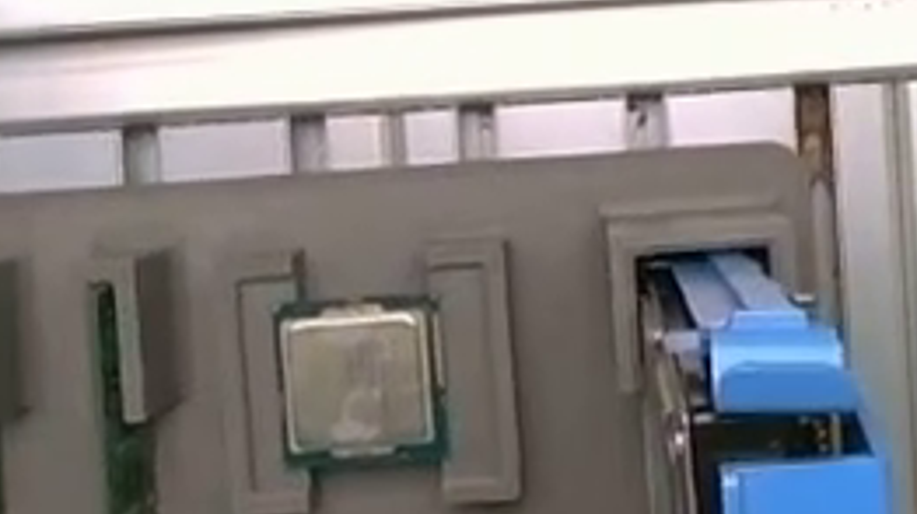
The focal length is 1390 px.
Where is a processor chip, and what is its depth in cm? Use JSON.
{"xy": [362, 403], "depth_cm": 30.7}
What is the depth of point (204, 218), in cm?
31.8
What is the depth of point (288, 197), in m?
0.319
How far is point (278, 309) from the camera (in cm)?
30.9
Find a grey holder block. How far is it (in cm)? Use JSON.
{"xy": [463, 267], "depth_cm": 31.1}
